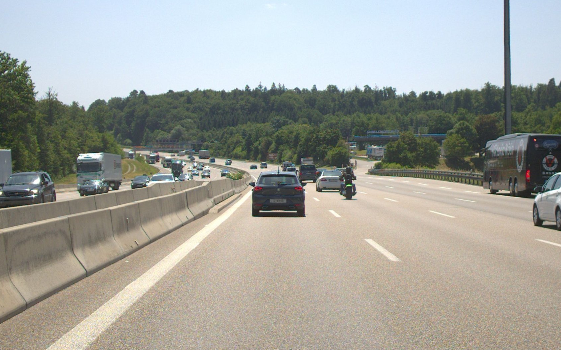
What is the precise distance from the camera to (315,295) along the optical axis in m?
13.4

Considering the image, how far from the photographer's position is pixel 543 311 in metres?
12.0

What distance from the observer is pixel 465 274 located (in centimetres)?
1628

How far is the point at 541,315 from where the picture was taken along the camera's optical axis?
38.7 feet

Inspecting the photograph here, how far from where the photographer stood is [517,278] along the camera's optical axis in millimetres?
15722

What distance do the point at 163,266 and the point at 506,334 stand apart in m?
7.68

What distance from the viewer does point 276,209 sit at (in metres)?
35.3

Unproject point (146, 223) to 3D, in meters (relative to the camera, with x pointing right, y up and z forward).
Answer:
(-2.51, -0.90, 21.43)

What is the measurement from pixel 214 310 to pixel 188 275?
3911 mm

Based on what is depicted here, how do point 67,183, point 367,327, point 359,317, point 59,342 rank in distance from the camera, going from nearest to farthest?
point 59,342 < point 367,327 < point 359,317 < point 67,183

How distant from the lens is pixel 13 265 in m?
11.7

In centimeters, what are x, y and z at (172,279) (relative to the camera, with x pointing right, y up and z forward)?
(-144, -138, 1516)

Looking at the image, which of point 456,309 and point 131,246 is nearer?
point 456,309

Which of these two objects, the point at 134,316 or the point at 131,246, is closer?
the point at 134,316

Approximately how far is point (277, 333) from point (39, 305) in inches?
116

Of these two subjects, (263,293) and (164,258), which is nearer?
(263,293)

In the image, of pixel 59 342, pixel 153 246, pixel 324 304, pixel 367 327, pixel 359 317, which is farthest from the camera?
pixel 153 246

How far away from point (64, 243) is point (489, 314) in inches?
215

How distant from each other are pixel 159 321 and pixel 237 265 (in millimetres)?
6350

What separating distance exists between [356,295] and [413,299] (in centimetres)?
69

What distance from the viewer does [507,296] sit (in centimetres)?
1350

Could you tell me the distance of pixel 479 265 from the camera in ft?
58.1

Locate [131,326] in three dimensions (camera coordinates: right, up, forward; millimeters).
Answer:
(-1407, -1423, 10802)
